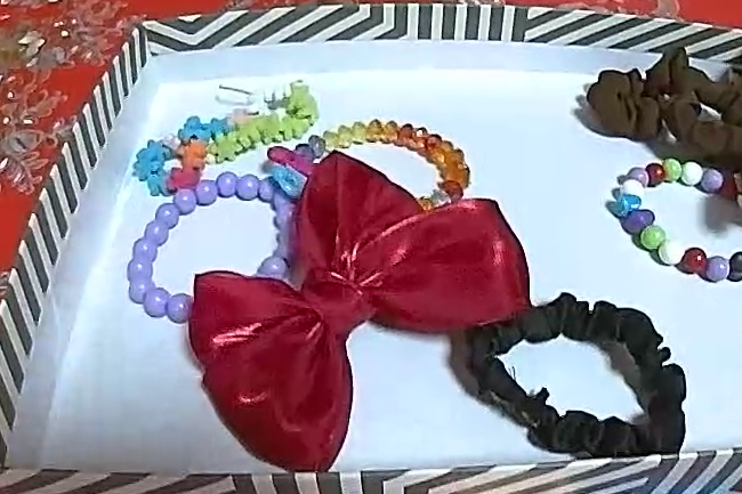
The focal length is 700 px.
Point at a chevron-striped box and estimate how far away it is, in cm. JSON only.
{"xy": [90, 421], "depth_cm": 19.5}
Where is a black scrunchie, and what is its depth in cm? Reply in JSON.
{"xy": [598, 323], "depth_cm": 22.1}
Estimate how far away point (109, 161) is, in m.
0.248
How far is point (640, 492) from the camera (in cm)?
18.3
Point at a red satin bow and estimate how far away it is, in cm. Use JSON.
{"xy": [389, 261], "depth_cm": 21.6}
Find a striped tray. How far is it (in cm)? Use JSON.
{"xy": [427, 493], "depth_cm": 16.5}
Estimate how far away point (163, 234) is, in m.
0.238
